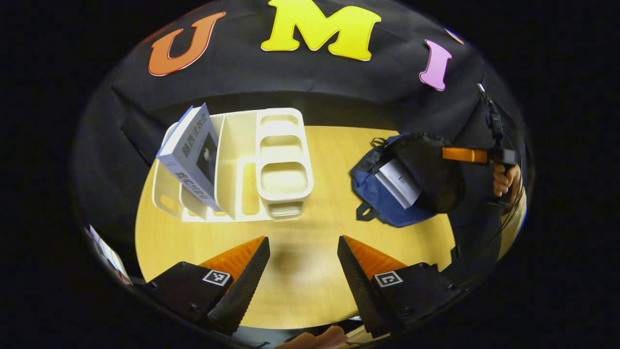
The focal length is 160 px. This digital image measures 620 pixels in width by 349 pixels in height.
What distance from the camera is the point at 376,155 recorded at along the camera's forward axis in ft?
1.485

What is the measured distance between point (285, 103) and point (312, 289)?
1.988 feet

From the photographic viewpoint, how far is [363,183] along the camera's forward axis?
417 millimetres

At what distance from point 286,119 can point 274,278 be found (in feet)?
1.344

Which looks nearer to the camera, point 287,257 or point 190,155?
point 190,155

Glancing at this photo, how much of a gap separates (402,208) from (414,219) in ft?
0.199

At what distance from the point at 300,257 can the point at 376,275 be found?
11.60 inches

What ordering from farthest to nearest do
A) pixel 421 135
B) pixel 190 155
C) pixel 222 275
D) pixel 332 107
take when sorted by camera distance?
pixel 332 107 > pixel 421 135 > pixel 190 155 > pixel 222 275

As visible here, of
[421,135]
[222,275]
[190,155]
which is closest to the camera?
[222,275]

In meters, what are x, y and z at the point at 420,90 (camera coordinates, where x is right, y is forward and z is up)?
(0.450, 0.395, 0.392)

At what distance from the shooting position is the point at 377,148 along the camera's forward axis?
18.16 inches

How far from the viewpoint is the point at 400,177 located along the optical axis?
1.343 ft

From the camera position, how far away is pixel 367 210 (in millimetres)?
401

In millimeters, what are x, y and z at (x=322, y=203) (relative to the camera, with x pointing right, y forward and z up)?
(37, 404, -83)

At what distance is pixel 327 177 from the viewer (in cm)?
45.7

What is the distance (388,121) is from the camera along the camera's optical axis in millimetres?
579

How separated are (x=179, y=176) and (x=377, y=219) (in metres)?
0.477

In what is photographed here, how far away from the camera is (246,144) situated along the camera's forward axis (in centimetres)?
39.0

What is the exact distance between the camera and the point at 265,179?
10.26 inches

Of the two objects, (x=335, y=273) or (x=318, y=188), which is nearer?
(x=335, y=273)

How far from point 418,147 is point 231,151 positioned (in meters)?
0.469

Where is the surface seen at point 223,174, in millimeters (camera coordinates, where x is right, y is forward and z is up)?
(-189, 299, 6)

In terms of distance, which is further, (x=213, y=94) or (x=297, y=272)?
(x=213, y=94)
